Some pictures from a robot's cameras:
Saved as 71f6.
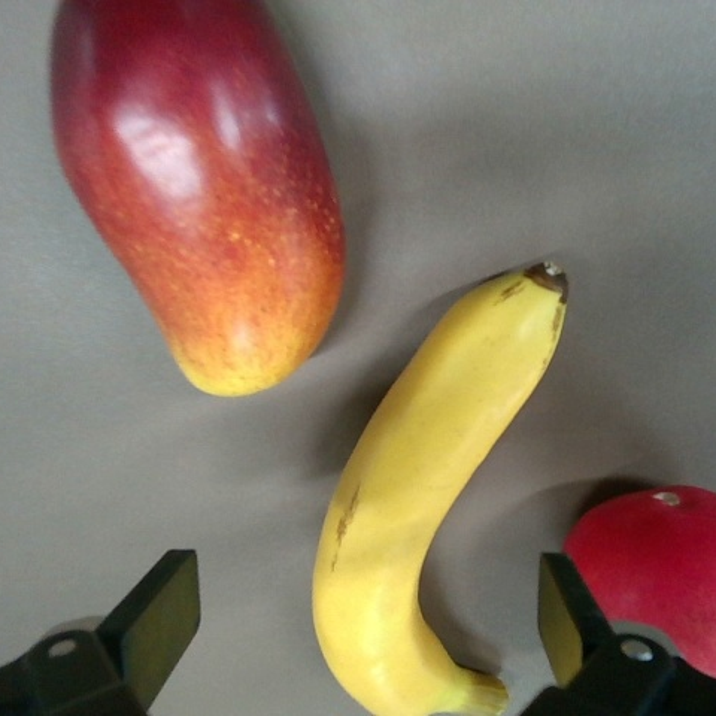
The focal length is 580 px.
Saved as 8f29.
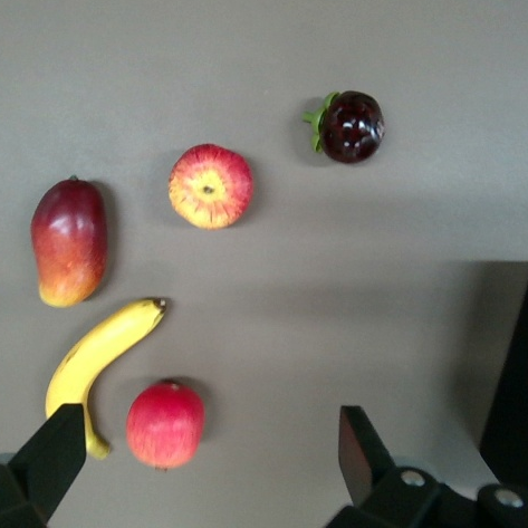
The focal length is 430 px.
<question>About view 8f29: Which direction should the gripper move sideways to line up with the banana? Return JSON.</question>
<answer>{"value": "left"}</answer>
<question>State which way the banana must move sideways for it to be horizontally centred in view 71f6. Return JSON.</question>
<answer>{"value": "left"}</answer>
